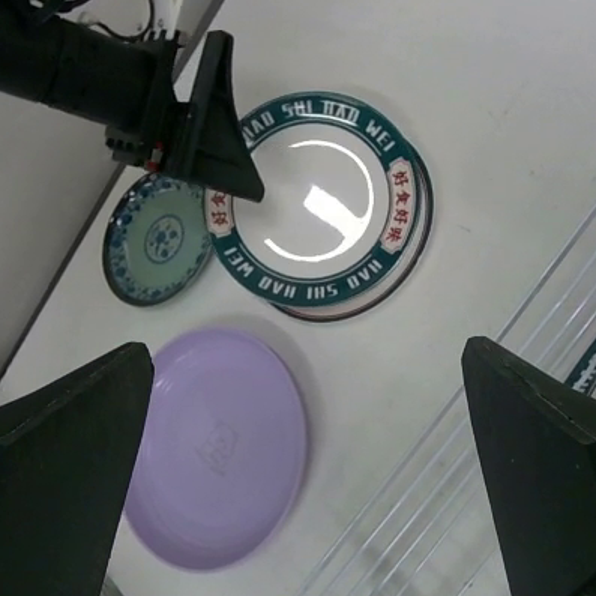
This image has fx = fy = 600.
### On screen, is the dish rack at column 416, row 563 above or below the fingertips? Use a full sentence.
In the image, the dish rack at column 416, row 563 is below the fingertips.

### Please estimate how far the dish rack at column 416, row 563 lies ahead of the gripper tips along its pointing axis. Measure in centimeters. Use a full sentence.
The gripper's remaining advance to be level with the dish rack at column 416, row 563 is 2.8 centimeters.

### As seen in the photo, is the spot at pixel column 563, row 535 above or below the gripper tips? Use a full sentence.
In the photo, the spot at pixel column 563, row 535 is below the gripper tips.

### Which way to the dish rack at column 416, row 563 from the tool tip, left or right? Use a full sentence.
To bring the tool in line with the dish rack at column 416, row 563, nudge it right.

